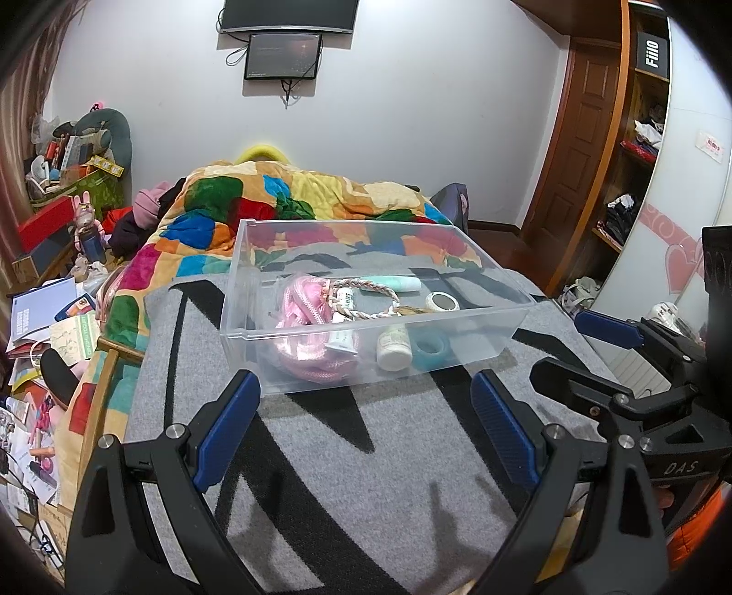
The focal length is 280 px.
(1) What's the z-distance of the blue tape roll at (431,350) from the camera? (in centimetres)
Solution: 21.3
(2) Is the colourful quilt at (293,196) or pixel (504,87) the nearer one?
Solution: colourful quilt at (293,196)
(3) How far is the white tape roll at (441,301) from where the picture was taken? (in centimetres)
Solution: 28.4
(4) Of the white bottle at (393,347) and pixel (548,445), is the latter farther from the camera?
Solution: No.
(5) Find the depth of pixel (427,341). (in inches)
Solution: 8.0
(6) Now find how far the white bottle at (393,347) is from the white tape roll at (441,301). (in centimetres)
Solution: 11.1
